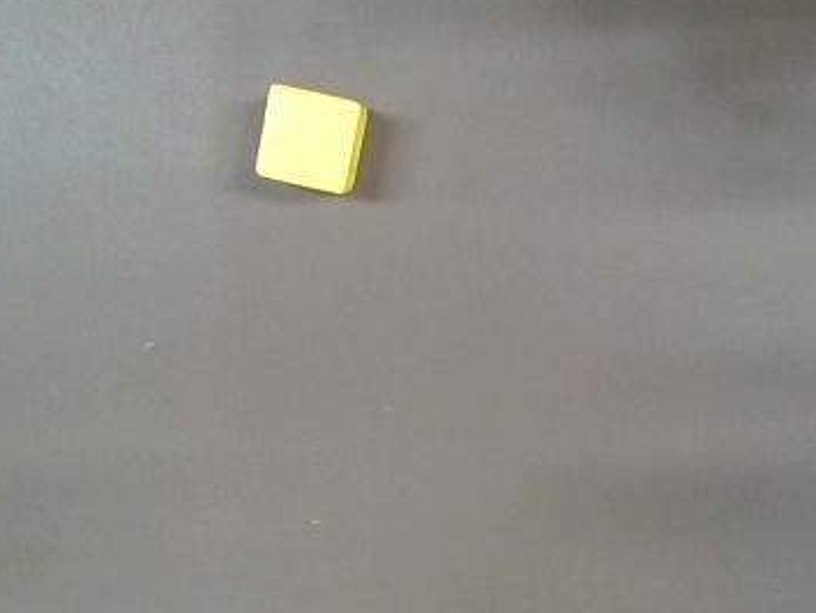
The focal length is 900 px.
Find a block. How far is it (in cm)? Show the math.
Position in the image: (312, 139)
Edges: (260, 130), (362, 150)
Size in the image = sqrt((362 - 260)^2 + (150 - 130)^2) = 104 px
Physical size ≈ 5.6 cm
Distance = focal length * physical size / size in the image = 900 * 5.6 / 104 = 48.5 cm
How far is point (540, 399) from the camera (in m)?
0.56
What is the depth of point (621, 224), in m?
0.53
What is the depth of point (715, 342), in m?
0.55
